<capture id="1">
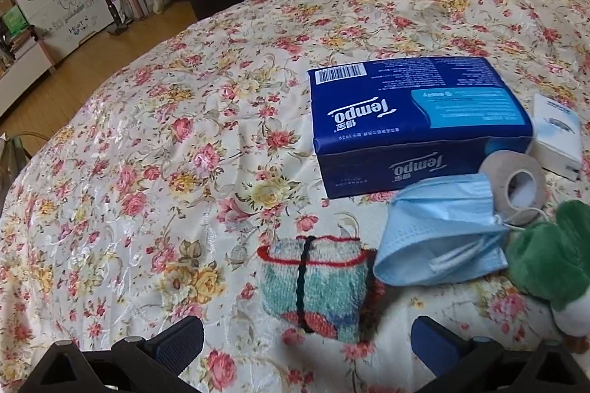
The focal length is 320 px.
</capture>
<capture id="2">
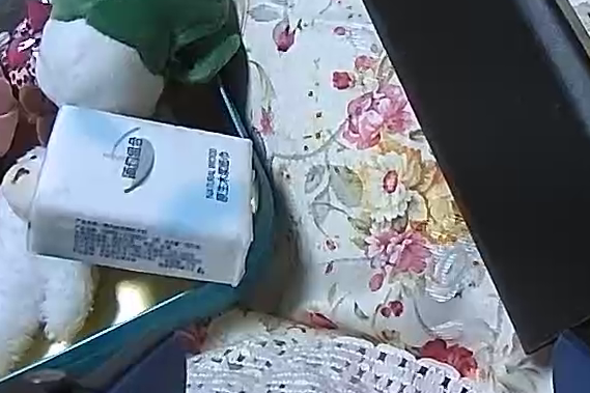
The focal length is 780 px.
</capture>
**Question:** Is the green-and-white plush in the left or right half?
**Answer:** left

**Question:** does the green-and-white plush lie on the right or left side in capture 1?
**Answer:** right

